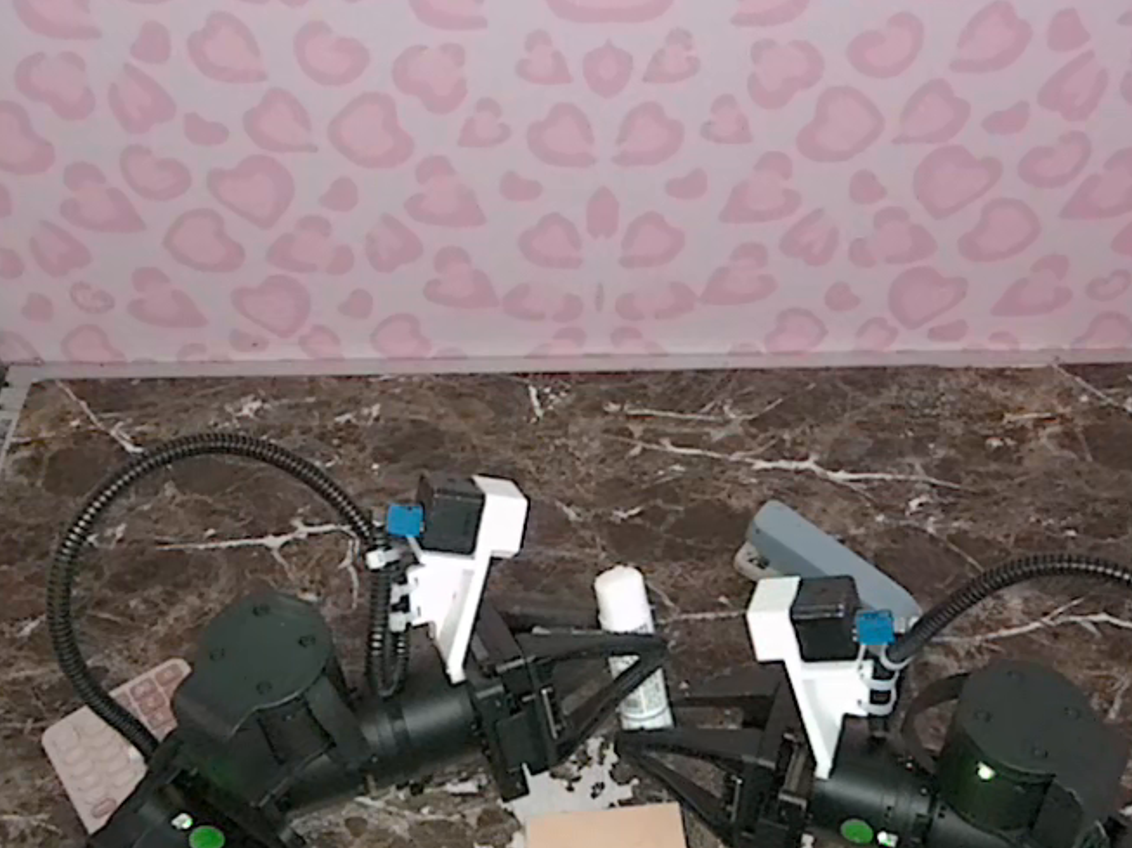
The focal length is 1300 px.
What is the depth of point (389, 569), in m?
0.589
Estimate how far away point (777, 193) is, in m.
1.125
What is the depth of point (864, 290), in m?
1.211
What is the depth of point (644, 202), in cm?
112.8
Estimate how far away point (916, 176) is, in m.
1.121
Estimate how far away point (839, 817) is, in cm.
62.1
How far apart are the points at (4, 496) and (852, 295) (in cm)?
79.3
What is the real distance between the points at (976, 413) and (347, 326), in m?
0.594
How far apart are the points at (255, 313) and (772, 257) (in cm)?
48.5
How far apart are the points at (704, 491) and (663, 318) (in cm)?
19.0
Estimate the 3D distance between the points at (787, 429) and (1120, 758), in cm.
66.2
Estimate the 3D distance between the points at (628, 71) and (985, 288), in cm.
41.0
